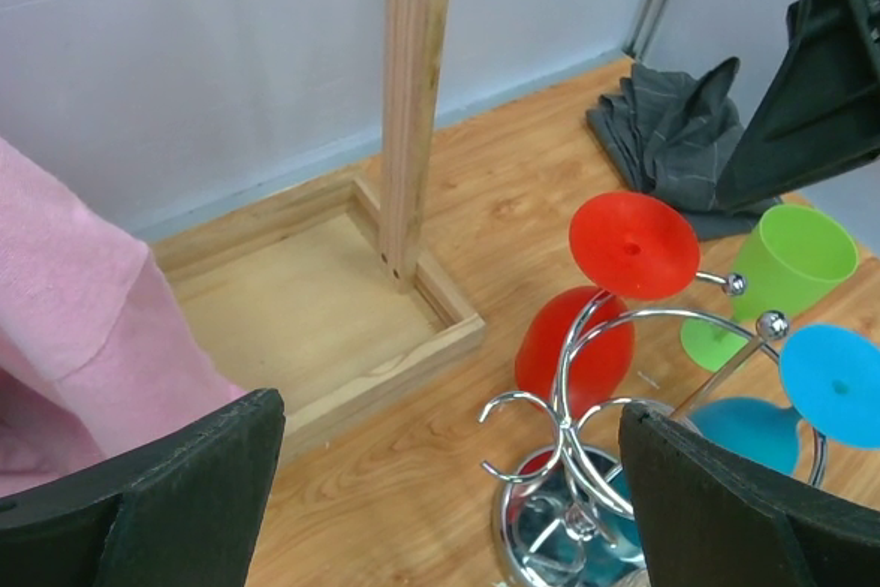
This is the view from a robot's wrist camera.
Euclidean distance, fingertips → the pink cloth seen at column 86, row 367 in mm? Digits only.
122

